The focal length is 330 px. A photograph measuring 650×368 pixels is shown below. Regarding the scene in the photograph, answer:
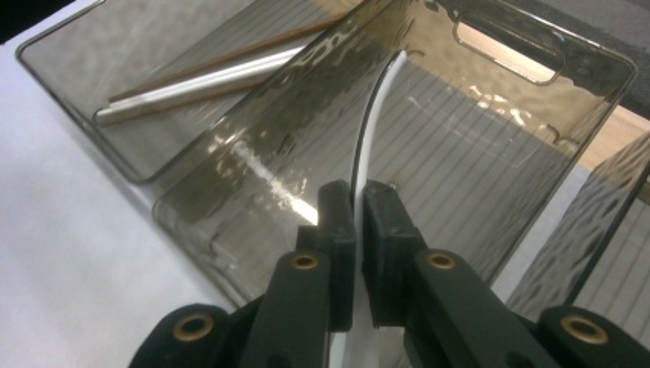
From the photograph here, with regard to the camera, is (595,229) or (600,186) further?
(600,186)

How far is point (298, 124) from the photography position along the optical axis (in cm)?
25.3

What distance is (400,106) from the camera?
287mm

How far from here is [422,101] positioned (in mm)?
288

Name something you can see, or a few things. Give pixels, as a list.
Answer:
- white spoon (368, 126)

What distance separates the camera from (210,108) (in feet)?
0.97

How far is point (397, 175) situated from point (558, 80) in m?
0.14

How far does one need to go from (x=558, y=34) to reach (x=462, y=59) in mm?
75

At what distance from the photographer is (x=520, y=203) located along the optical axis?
9.43 inches

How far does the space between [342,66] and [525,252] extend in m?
0.19

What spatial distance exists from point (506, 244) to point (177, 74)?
0.30m

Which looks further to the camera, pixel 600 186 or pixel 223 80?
pixel 223 80

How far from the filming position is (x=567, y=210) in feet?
0.79

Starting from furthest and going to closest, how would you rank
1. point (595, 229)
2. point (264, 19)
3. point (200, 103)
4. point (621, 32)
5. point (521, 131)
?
point (621, 32) → point (264, 19) → point (200, 103) → point (521, 131) → point (595, 229)

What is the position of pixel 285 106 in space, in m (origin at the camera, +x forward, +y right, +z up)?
(0.225, -0.026, 0.052)

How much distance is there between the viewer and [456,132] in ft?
0.90

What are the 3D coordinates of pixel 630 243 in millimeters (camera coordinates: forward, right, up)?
(233, 215, -41)

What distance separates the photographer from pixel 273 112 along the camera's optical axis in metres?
0.22
